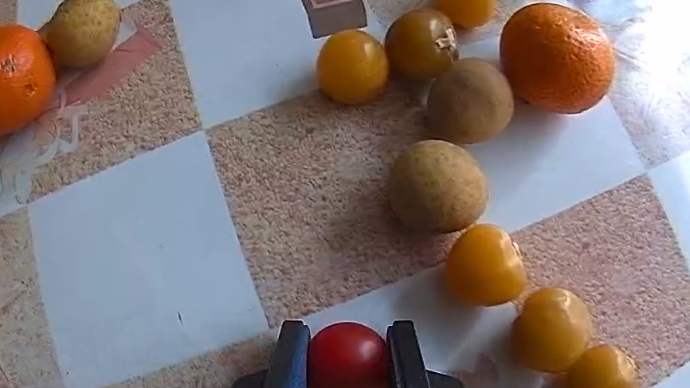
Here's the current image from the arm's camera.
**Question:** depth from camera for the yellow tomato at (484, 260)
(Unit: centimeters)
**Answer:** 11.8 cm

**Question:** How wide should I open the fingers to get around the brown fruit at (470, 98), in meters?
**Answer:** 0.024 m

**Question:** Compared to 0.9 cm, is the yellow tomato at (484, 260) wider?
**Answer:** yes

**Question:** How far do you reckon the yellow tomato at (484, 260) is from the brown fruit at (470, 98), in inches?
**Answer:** 1.7 in

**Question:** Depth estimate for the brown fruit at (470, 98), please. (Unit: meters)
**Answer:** 0.129 m

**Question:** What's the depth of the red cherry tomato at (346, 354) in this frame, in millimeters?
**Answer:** 113 mm

